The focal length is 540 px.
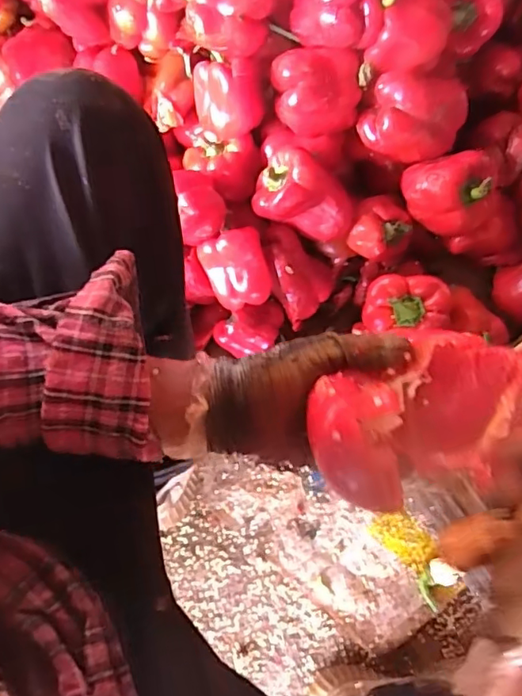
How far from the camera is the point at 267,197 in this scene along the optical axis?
2.148 ft

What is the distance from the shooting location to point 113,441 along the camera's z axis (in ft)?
1.059

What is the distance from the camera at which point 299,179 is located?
2.045 feet

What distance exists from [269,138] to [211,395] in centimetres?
47.9

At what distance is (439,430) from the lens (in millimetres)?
382

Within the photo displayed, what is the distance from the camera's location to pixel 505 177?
66.8 cm

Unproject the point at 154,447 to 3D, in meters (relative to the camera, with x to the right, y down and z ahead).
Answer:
(-0.064, 0.060, 0.334)

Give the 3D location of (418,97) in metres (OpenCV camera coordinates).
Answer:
(0.180, -0.286, 0.604)

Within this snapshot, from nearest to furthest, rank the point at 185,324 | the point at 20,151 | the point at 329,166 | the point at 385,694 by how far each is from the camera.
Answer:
the point at 20,151 < the point at 185,324 < the point at 385,694 < the point at 329,166

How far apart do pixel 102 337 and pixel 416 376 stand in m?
0.197

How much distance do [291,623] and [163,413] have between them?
1.621 feet

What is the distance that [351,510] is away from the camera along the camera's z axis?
723mm

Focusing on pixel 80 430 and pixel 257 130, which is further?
pixel 257 130

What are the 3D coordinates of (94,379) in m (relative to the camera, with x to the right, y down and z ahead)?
(-0.092, 0.017, 0.306)

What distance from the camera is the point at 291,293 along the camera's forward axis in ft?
2.248

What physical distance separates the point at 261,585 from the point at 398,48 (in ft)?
2.205

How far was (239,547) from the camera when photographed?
0.729 meters

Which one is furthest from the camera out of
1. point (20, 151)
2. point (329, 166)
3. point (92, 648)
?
point (329, 166)

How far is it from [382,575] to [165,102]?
0.674 metres

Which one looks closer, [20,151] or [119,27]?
[20,151]

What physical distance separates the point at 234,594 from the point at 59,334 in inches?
20.93

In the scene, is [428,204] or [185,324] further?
[428,204]

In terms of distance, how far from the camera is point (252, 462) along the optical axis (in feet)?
2.442
